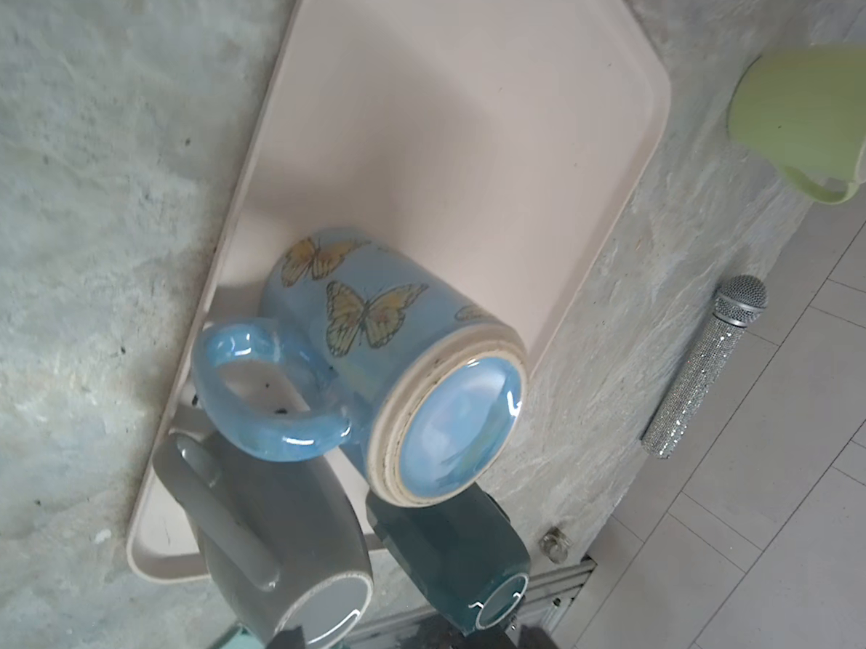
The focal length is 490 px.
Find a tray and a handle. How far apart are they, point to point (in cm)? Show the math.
Tray: at (467, 107), depth ≈ 26.2 cm
Handle: at (297, 434), depth ≈ 18.4 cm
Gap across the image ≈ 17.1 cm
Depth gap = 26.2 − 18.4 = 7.8 cm
Total distance = √(gap across the image² + depth gap²) = √(17.1² + 7.8²) = 18.8 cm
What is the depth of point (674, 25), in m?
0.33
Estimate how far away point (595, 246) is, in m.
0.38
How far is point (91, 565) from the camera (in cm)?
26.6
